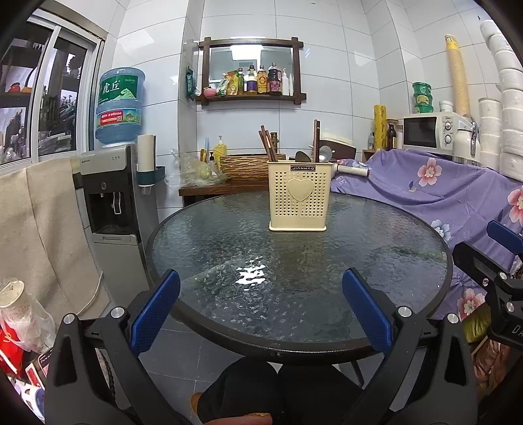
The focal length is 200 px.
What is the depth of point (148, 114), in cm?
88.0
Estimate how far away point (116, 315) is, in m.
0.061
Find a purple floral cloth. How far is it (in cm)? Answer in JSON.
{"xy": [424, 192], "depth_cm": 74.0}
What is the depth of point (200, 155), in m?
1.303
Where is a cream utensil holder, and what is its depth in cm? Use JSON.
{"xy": [298, 186], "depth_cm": 41.8}
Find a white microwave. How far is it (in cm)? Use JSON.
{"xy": [420, 133], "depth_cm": 86.4}
